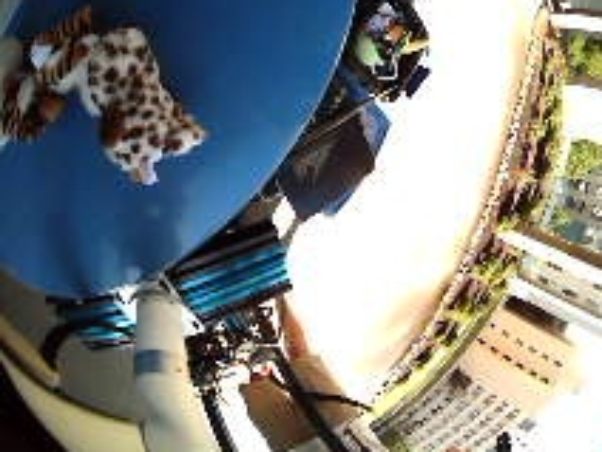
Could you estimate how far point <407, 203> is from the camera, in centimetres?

Around 187.2 cm.

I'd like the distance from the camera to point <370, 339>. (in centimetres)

Around 293.4 cm.

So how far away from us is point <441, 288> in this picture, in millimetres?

Around 3307 mm.

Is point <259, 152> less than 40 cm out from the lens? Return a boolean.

True

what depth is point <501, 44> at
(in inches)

Around 55.5 in.

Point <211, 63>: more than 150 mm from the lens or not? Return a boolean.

True

